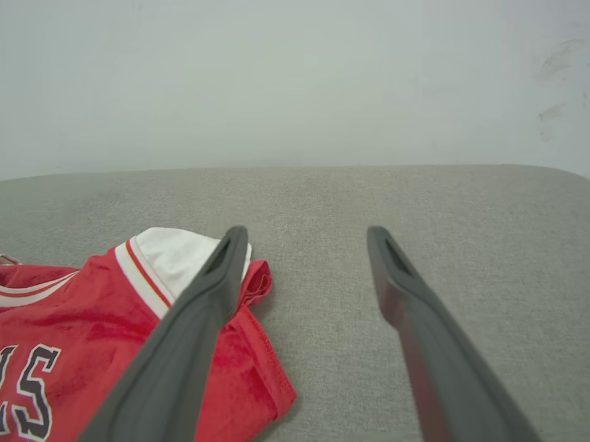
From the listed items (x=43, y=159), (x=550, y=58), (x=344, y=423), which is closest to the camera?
(x=344, y=423)

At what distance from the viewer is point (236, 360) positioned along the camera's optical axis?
202mm

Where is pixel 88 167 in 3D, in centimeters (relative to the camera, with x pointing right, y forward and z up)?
(-51.9, 75.5, 13.4)

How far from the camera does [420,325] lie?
2.77 inches

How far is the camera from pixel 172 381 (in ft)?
0.20

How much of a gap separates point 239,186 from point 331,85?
284mm

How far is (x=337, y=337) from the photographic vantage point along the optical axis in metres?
0.23

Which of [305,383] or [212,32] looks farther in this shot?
[212,32]

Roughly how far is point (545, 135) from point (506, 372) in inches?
22.06

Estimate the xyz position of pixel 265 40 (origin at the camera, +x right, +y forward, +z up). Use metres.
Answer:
(-0.052, 0.530, 0.324)

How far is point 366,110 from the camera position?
1.888ft

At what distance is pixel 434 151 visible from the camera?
0.60 m

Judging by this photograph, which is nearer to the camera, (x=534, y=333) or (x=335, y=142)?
(x=534, y=333)

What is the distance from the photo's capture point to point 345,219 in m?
0.34

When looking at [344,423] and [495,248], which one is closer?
[344,423]

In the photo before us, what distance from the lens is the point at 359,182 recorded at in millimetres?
419

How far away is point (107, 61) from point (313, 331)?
0.67 metres

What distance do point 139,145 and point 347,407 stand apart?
2.308 feet

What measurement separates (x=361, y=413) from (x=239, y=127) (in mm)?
570

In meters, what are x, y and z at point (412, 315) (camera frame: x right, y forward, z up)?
(0.029, 0.073, -0.023)

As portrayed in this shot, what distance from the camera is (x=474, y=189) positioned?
37.6cm

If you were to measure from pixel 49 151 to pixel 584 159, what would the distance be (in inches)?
47.67

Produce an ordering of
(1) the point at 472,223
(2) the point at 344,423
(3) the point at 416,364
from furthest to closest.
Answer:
(1) the point at 472,223, (2) the point at 344,423, (3) the point at 416,364
